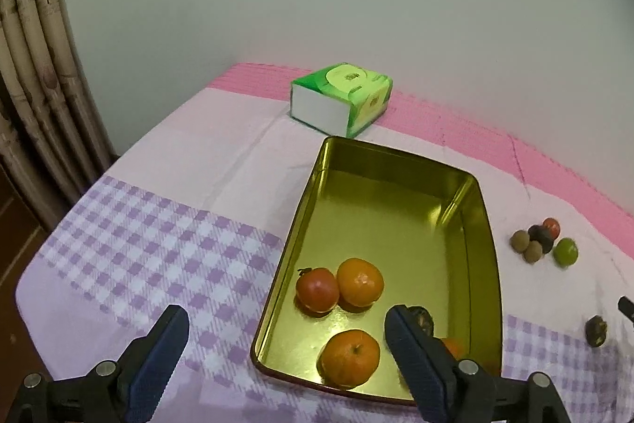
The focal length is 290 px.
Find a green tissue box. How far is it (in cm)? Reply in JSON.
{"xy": [339, 99], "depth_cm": 32.8}
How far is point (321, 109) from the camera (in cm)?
35.5
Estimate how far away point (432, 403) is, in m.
0.064
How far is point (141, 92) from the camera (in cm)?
72.2
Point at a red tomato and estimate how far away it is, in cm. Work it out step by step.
Location: (316, 285)
Edges: (317, 268), (317, 313)
Apparent size = 313 - 268 = 45 px
Real size: about 3.5 cm
Depth = focal length * real size / apparent size = 290 * 3.5 / 45 = 22.6 cm
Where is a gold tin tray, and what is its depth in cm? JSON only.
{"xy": [407, 213], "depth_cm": 29.1}
